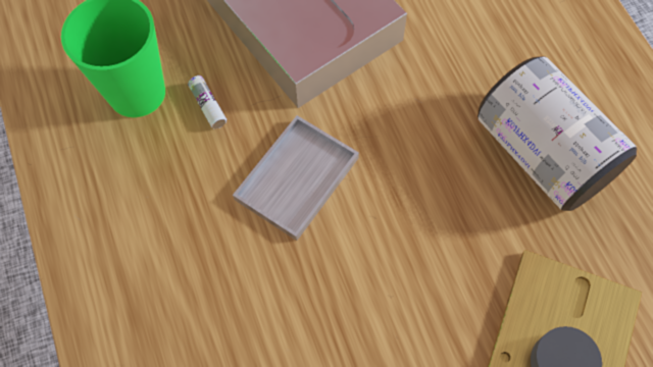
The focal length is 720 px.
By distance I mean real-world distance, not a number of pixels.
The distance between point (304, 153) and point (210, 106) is 9.1 centimeters.
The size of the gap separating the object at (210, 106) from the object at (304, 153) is 4.9 centimeters.
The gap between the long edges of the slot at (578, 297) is 1.3 centimeters.
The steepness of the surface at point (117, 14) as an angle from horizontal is 83°.
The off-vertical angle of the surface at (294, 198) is 90°.
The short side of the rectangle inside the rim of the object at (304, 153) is 5.9 centimeters.
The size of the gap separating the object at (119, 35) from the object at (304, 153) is 10.9 centimeters.
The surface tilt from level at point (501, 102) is 51°.
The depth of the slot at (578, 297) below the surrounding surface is 0.5 centimeters.
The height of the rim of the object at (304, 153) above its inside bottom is 0.8 centimeters.
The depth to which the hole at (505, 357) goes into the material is 0.6 centimeters.
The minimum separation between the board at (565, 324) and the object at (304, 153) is 15.6 centimeters.
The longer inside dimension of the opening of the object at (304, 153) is 8.6 centimeters.
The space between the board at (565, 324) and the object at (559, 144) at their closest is 3.9 centimeters.
